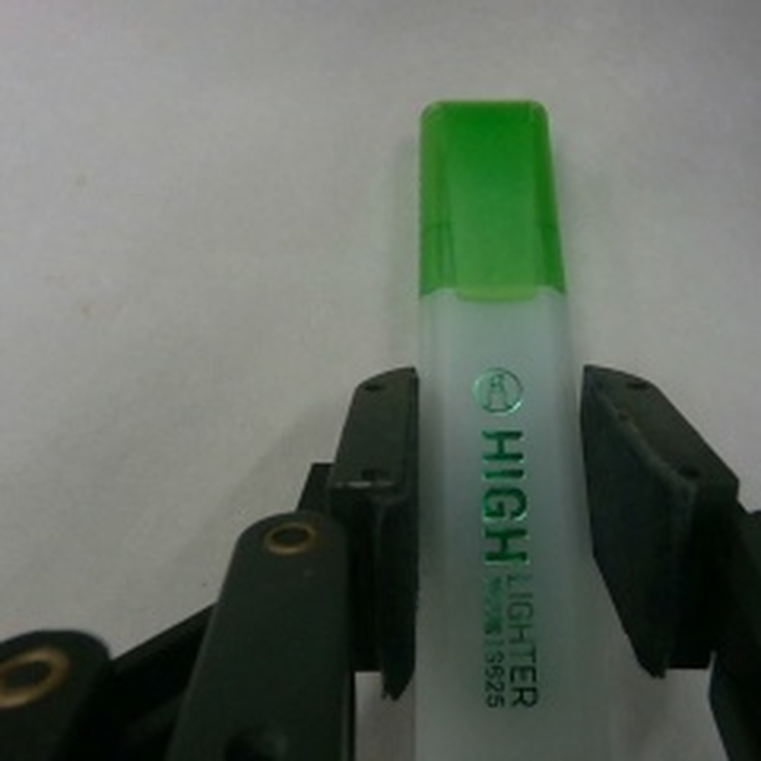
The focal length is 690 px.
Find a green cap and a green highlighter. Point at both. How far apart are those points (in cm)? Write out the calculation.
Green cap: at (486, 188), depth: about 10.7 cm
Green highlighter: at (512, 689), depth: about 8.1 cm
Offset in the image plane: about 6.6 cm
Depth offset = 10.7 - 8.1 = 2.6 cm
Total distance = sqrt(offset in the image plane^2 + depth offset^2) = sqrt(6.6^2 + 2.6^2) = 7.1 cm
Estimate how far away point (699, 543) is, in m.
0.07
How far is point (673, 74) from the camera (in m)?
0.15
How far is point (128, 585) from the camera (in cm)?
11.1
